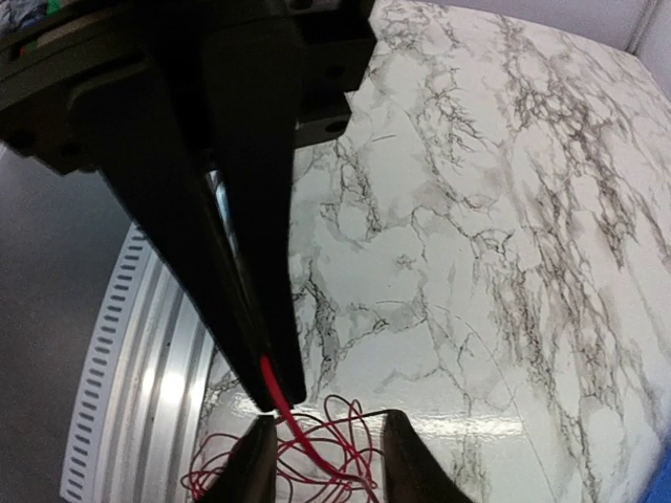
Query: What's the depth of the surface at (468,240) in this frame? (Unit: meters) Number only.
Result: 0.312
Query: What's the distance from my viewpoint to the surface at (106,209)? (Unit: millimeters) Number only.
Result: 353
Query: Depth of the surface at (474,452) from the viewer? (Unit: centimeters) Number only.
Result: 22.6
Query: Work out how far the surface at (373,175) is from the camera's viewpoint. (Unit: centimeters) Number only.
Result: 35.2
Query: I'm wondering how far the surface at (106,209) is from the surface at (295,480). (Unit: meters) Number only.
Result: 0.387
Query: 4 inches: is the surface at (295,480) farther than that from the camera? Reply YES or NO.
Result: NO
